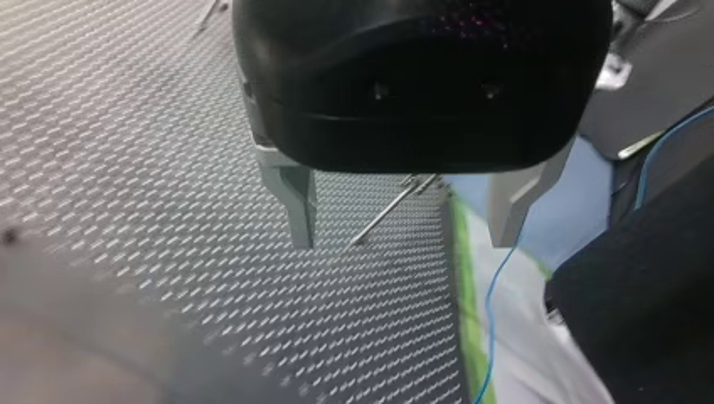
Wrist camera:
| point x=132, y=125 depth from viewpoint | 21.3 inches |
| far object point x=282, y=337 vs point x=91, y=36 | point x=91, y=36 |
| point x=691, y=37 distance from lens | 54.5 inches |
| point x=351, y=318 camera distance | 22.6 inches |
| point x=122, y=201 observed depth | 18.4 inches |
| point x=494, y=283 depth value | 36.1 inches |
